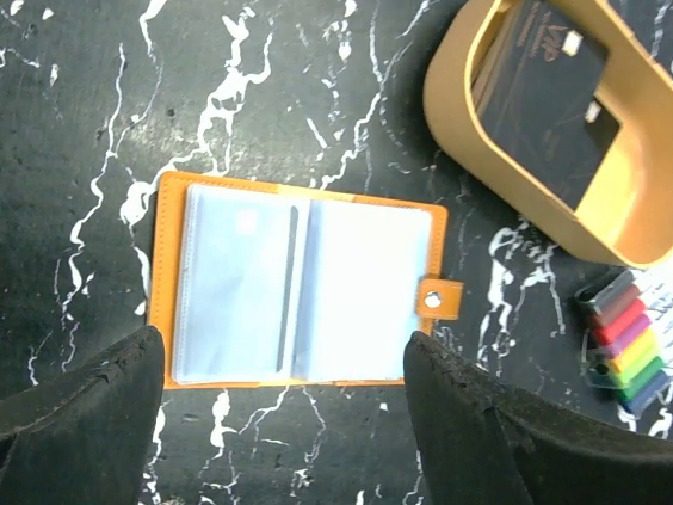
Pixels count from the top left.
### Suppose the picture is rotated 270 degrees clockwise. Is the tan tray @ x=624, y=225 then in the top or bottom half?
top

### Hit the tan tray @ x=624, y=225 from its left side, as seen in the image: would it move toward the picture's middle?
no

